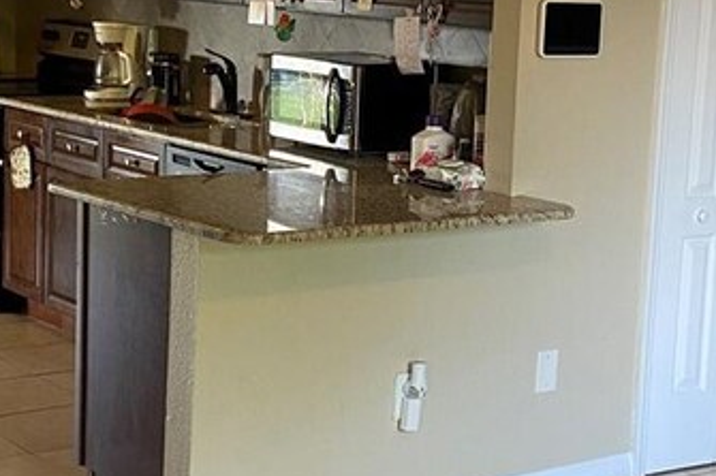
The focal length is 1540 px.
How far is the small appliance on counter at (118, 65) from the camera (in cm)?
657.8
